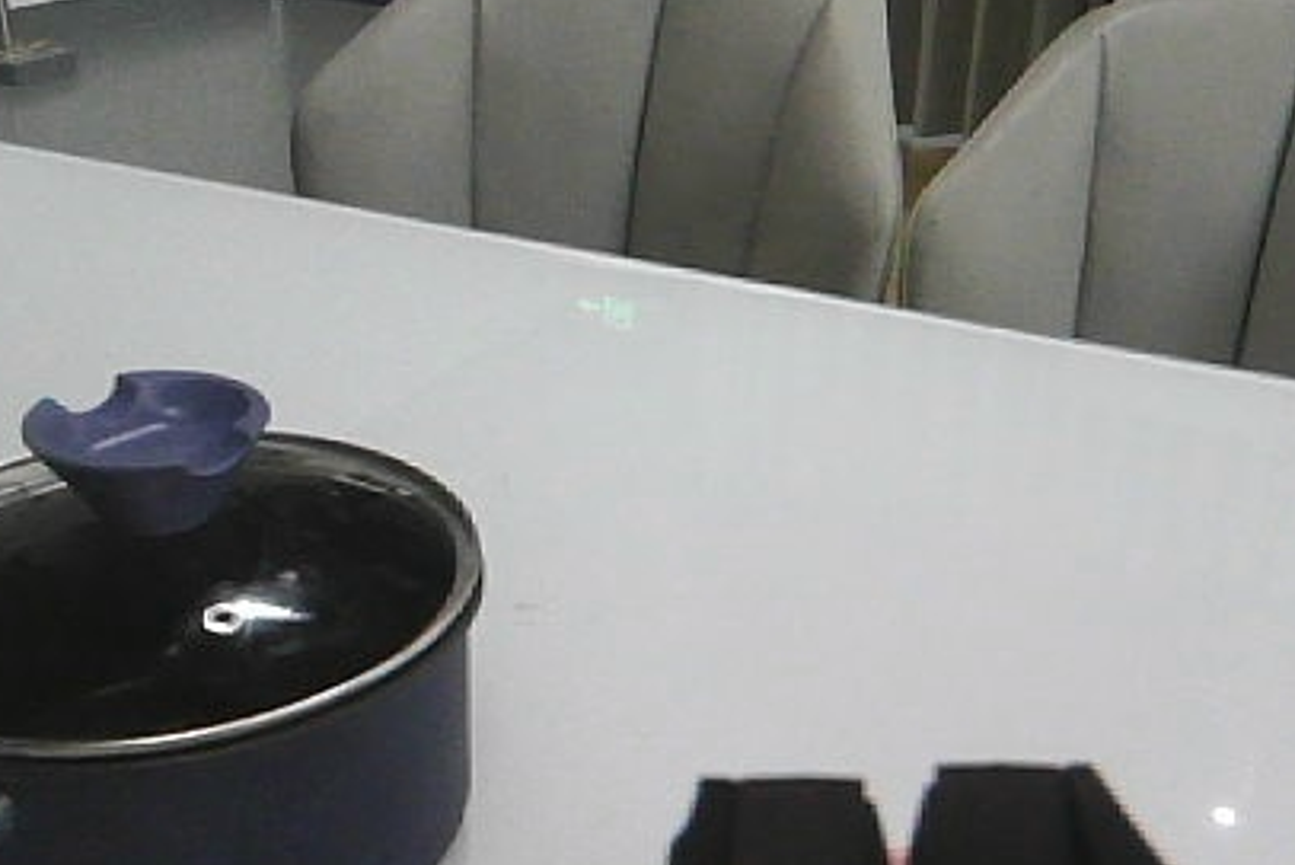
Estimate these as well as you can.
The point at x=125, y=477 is 14 centimetres above the table.
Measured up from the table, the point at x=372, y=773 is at 6 centimetres.
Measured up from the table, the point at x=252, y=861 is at 5 centimetres.
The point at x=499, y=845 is 0 centimetres above the table.
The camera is 34 centimetres above the table.
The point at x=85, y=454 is 14 centimetres above the table.
